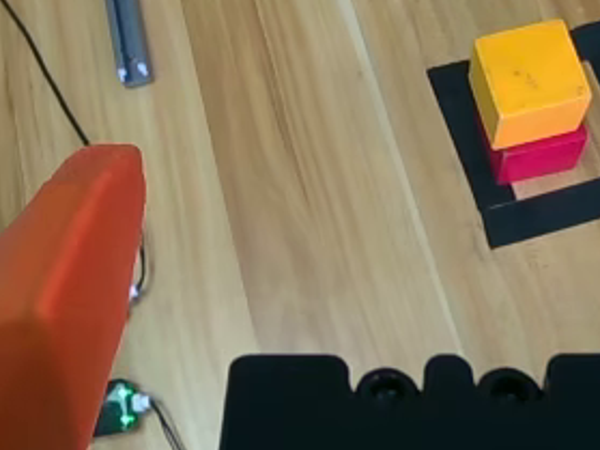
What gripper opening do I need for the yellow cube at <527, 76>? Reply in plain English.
Approximately 4.6 centimetres.

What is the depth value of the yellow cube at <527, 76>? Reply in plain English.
35.2 centimetres, roughly.

